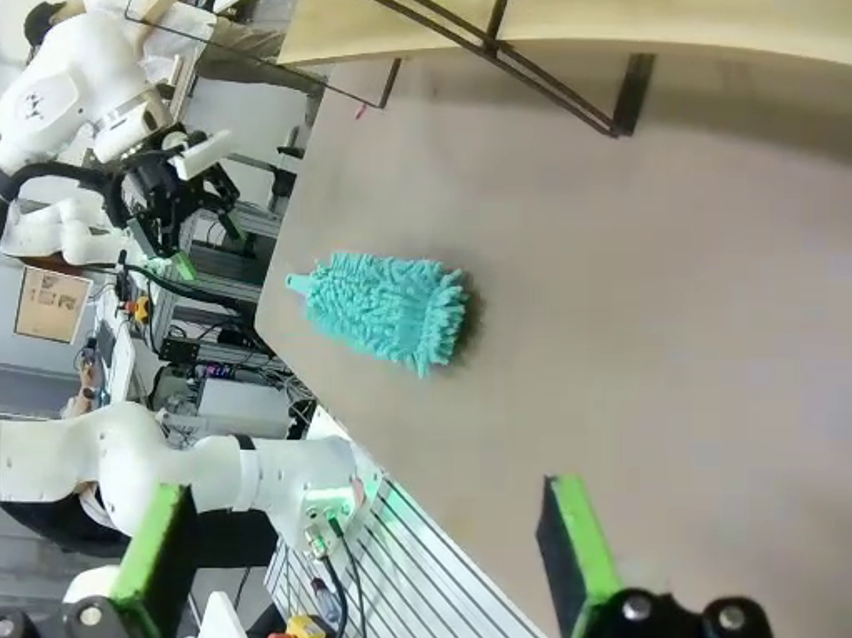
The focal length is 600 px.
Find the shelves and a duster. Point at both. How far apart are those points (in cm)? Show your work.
Shelves: at (681, 2), depth ≈ 23.6 cm
Duster: at (380, 309), depth ≈ 62.4 cm
Difference across the image ≈ 19.2 cm
Depth difference = 62.4 − 23.6 = 38.8 cm
Distance = √(difference across the image² + depth difference²) = √(19.2² + 38.8²) = 43.3 cm
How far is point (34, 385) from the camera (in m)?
4.311
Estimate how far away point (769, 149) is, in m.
0.329
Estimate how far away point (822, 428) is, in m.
0.282
